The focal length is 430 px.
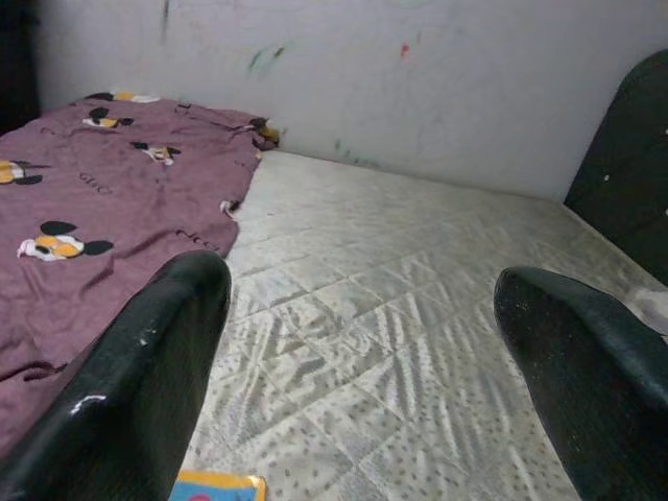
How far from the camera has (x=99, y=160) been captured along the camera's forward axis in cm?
101.8

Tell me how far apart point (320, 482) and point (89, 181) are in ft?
2.643

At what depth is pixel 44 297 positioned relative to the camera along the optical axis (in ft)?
1.960

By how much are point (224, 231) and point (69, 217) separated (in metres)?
0.284

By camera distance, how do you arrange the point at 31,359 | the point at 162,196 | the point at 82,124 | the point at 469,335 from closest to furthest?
1. the point at 31,359
2. the point at 469,335
3. the point at 162,196
4. the point at 82,124

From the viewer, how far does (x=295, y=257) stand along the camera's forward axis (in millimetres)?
857

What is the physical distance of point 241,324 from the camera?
2.155ft

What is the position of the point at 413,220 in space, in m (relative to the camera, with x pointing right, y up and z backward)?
(0.205, 0.077, -1.135)

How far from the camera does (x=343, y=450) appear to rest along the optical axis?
50.0 centimetres

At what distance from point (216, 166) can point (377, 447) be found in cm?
85.2

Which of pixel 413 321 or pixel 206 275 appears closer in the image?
pixel 206 275

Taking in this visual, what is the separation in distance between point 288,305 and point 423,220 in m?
0.558

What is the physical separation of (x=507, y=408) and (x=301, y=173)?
88.4cm

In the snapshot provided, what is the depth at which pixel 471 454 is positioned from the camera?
529mm

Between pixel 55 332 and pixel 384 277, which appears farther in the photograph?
pixel 384 277

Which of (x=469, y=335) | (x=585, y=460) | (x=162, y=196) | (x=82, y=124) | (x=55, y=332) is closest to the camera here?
(x=585, y=460)

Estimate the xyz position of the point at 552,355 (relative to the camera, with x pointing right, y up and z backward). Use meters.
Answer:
(0.040, -0.020, -0.078)

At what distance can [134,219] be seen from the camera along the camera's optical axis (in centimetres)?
82.1

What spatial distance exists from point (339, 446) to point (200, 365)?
47.1 cm

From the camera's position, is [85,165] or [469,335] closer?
[469,335]

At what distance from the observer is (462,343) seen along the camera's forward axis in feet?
2.364

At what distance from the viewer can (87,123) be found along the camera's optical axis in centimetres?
117.1

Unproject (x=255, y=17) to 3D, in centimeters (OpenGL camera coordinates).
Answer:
(-24.3, 69.5, -126.9)
